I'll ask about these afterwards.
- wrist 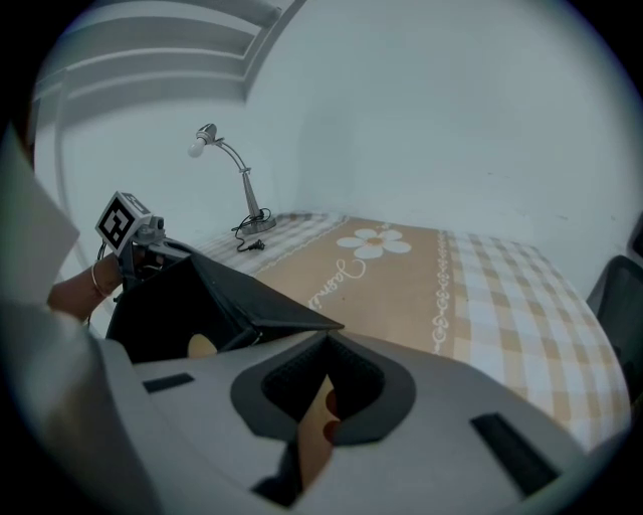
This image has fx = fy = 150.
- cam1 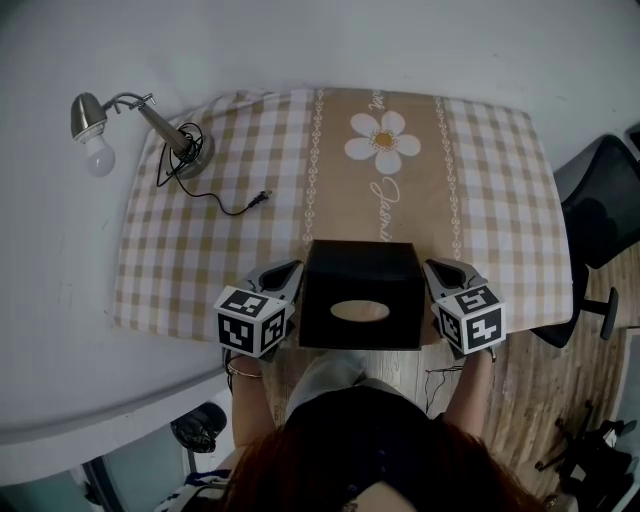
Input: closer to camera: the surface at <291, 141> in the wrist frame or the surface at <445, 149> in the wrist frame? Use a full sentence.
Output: The surface at <291, 141> in the wrist frame and the surface at <445, 149> in the wrist frame differ in depth, and the closer of them is the surface at <445, 149> in the wrist frame.
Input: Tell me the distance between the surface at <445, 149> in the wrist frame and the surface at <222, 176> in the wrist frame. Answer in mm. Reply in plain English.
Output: Straight-line distance, the surface at <445, 149> in the wrist frame to the surface at <222, 176> in the wrist frame: 908mm.
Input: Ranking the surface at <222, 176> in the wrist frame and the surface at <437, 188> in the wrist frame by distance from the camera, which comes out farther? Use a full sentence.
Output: Checking the surface at <222, 176> in the wrist frame against the surface at <437, 188> in the wrist frame, the farther from the camera turns out to be the surface at <222, 176> in the wrist frame.
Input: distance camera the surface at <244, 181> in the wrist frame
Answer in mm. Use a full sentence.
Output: From the lens, the surface at <244, 181> in the wrist frame is about 511mm away.
